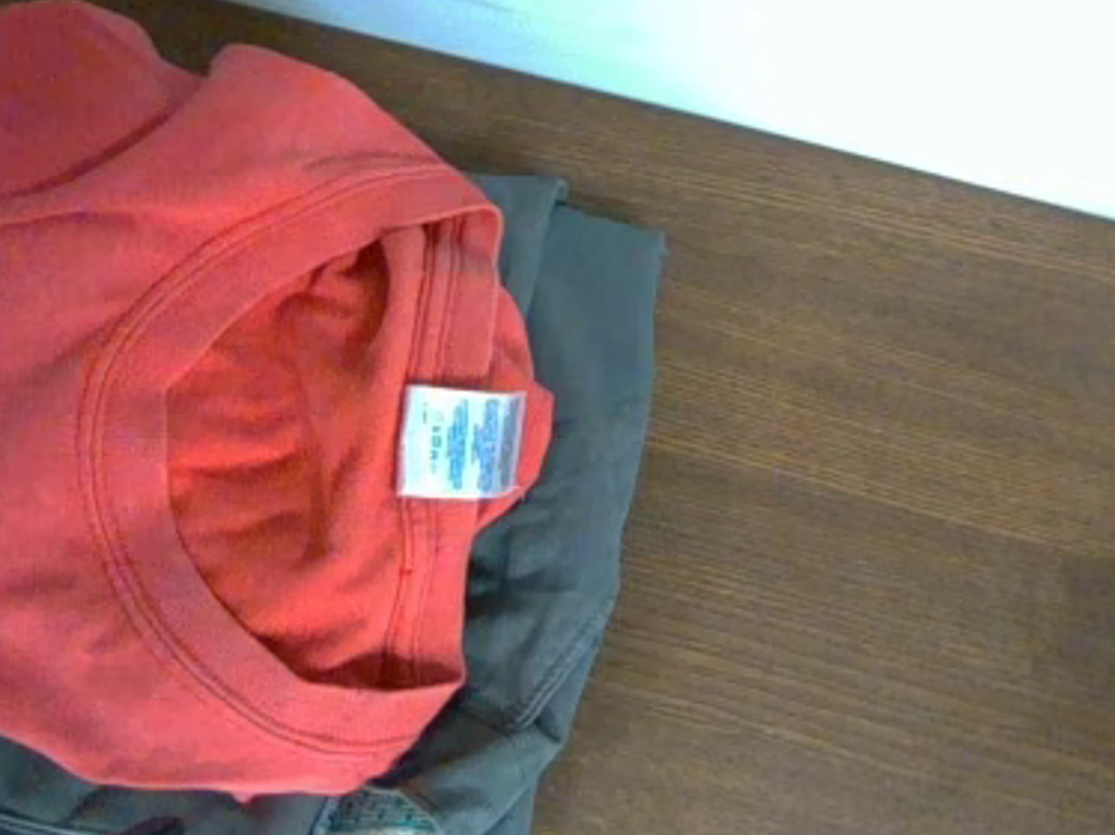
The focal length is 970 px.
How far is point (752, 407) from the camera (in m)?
0.40
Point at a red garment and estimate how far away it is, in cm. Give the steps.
Position in the image: (76, 523)
Edge pixels: (55, 760), (258, 52)
Apparent span = √((258 − 55)² + (760 − 52)²) = 737 px
Actual span ≈ 22.5 cm
Depth = focal length × actual span ÷ apparent span = 970 × 22.5 ÷ 737 = 29.6 cm
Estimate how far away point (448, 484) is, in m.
0.29
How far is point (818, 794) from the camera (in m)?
0.38
